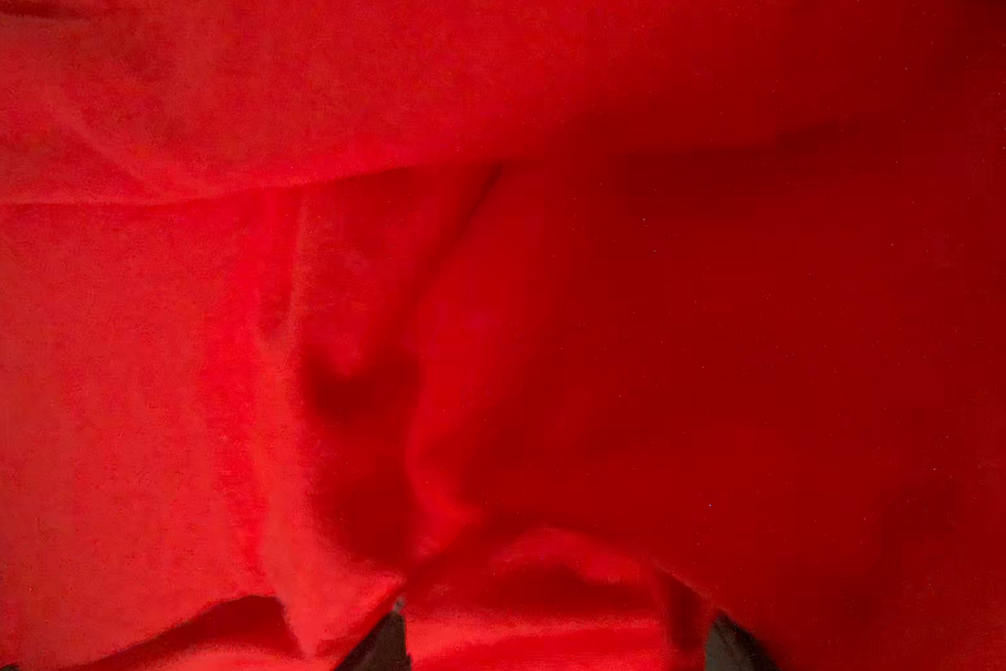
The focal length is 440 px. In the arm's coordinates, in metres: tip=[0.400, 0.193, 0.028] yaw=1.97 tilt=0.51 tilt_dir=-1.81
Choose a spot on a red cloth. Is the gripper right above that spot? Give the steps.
Red cloth: pixel (501, 302)
Where the gripper would land: (570, 610)
Offset right in the picture ≈ -0.018 m
Offset up in the picture ≈ 0.064 m
Picture right, in the arm's axes = (cos(yaw), sin(yaw)) = (cos(1.97), sin(1.97)) = (-0.389, 0.921)
Picture up, in the arm's axes = (-sin(yaw), cos(yaw)) = (-0.921, -0.389)
Move = offset right · picture right + offset up · picture up = -0.018 · (-0.389, 0.921) + 0.064 · (-0.921, -0.389) = (-0.052, -0.041) m
Goal = tip + move = (0.400, 0.193) + (-0.052, -0.041) = (0.348, 0.152) m
Length of the move = √((-0.052)² + (-0.041)²) = 0.066 m
Lined up (within 0.02 m)? 0.066 ≥ 0.02, so no
